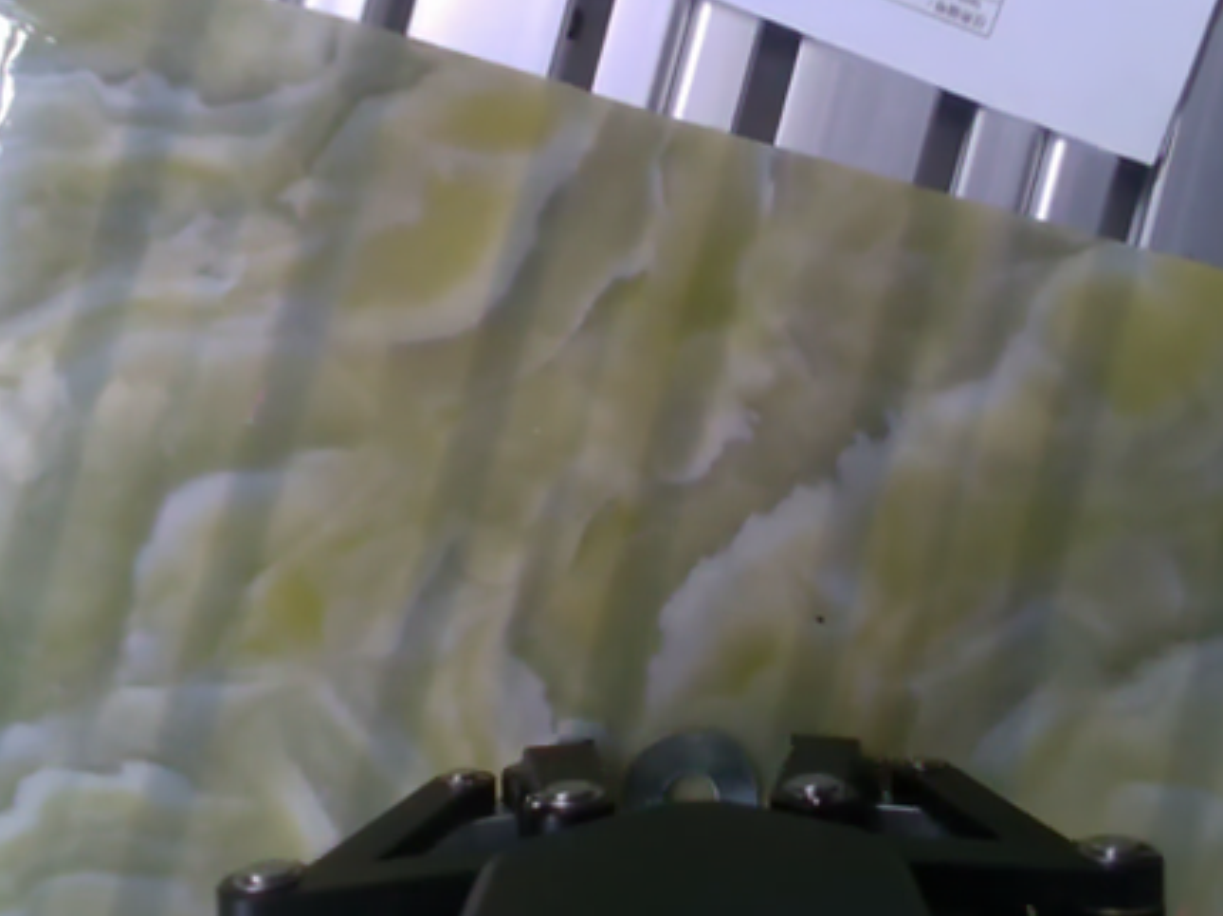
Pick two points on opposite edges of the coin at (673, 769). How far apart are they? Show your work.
Real span ≈ 2.6 cm
Edges: (628, 772), (756, 766)
Span in pixels = √((756 − 628)² + (772 − 766)²) = 128 px
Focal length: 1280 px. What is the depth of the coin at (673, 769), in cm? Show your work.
Depth = focal length × real span ÷ span in pixels = 1280 × 2.6 ÷ 128 = 26.0 cm
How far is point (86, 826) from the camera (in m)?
0.257
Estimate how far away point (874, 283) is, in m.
0.266
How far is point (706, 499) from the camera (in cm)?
26.3
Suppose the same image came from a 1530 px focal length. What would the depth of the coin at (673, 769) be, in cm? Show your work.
Depth = focal length × real span ÷ span in pixels = 1530 × 2.6 ÷ 128 = 31.1 cm
